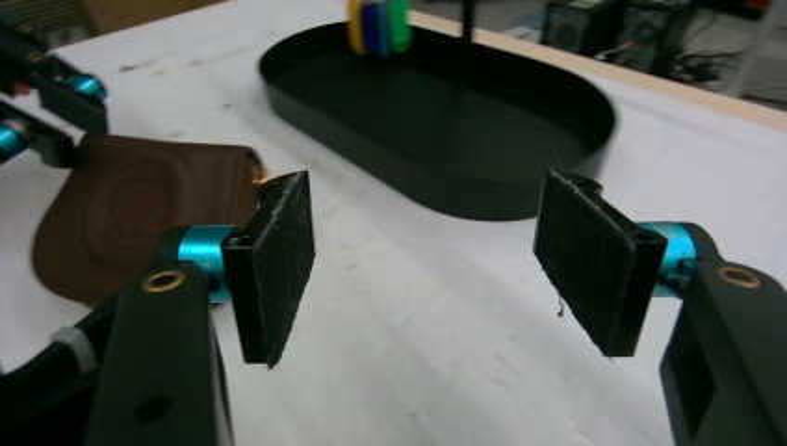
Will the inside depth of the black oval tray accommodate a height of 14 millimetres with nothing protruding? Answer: Yes.
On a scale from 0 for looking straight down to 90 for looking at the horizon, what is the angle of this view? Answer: 46 deg.
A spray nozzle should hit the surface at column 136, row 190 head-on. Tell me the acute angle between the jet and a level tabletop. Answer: 66 deg.
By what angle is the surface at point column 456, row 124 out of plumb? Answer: 89 deg.
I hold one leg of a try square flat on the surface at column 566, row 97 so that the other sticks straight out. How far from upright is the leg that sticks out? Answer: 81 deg.
